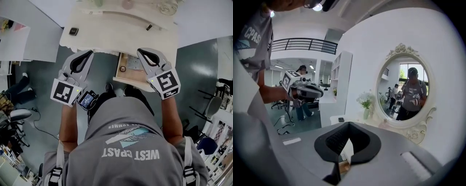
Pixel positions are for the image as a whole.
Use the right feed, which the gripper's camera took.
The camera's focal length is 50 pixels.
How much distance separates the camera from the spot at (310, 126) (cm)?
116.4 centimetres
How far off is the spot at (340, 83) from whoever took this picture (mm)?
1105 millimetres
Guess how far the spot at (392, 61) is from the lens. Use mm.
386 millimetres
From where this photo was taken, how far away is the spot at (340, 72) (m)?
1.075 metres
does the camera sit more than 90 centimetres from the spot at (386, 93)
no
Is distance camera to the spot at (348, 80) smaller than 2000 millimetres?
yes
